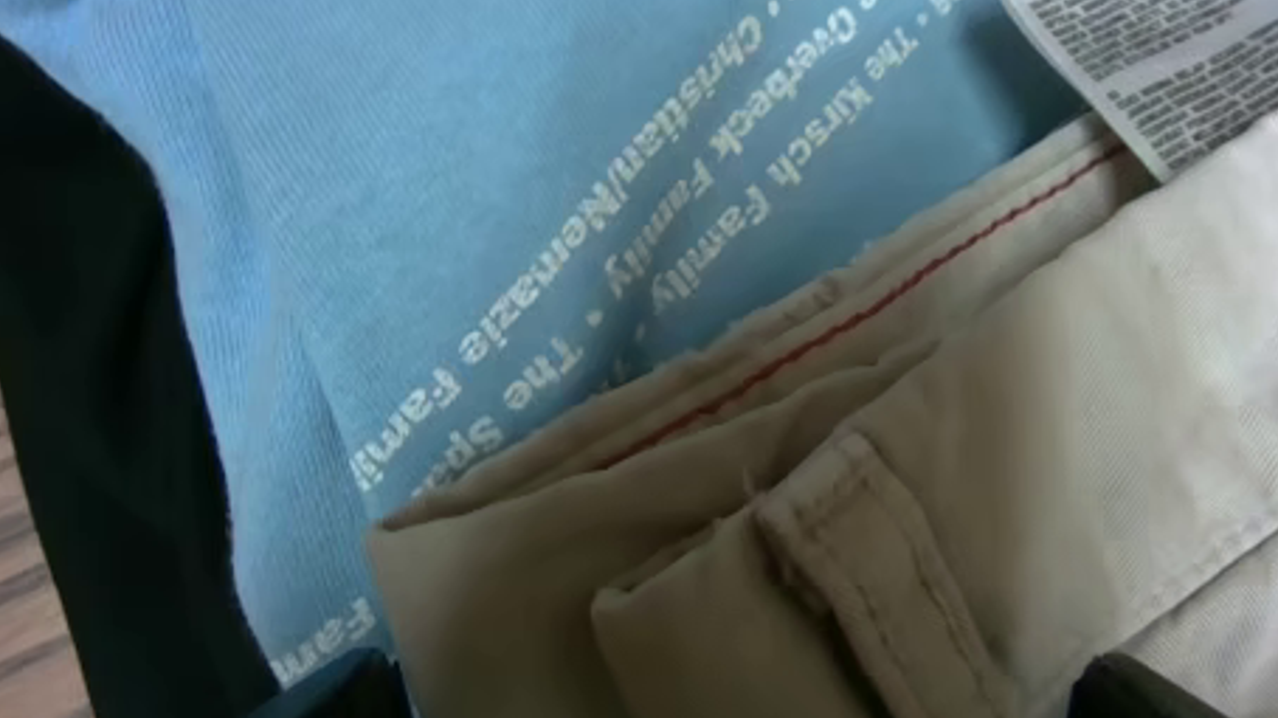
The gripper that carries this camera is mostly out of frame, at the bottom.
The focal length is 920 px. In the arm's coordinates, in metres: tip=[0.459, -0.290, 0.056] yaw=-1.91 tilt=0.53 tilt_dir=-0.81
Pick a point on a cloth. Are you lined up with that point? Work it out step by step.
Cloth: pixel (7, 187)
Going straight down, the gripper lands at: (733, 703)
Offset right in the image ≈ -0.092 m
Offset up in the image ≈ 0.061 m
Image right, in the arm's axes = (cos(yaw), sin(yaw)) = (cos(-1.91), sin(-1.91)) = (-0.333, -0.943)
Image up, in the arm's axes = (-sin(yaw), cos(yaw)) = (0.943, -0.333)
Move = offset right · image right + offset up · image up = -0.092 · (-0.333, -0.943) + 0.061 · (0.943, -0.333) = (0.088, 0.066) m
Target = tip + move = (0.459, -0.290) + (0.088, 0.066) = (0.547, -0.224) m
Distance to move = √(0.088² + 0.066²) = 0.110 m
Lined up (within 0.02 m)? 0.110 ≥ 0.02, so no
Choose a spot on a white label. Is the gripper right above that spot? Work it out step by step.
White label: pixel (1183, 29)
Going straight down, the gripper lands at: (733, 703)
Offset right in the image ≈ 0.060 m
Offset up in the image ≈ 0.079 m
Image right, in the arm's axes = (cos(yaw), sin(yaw)) = (cos(-1.91), sin(-1.91)) = (-0.333, -0.943)
Image up, in the arm's axes = (-sin(yaw), cos(yaw)) = (0.943, -0.333)
Move = offset right · image right + offset up · image up = 0.060 · (-0.333, -0.943) + 0.079 · (0.943, -0.333) = (0.055, -0.083) m
Target = tip + move = (0.459, -0.290) + (0.055, -0.083) = (0.514, -0.373) m
Distance to move = √(0.055² + (-0.083)²) = 0.100 m
Lined up (within 0.02 m)? 0.100 ≥ 0.02, so no
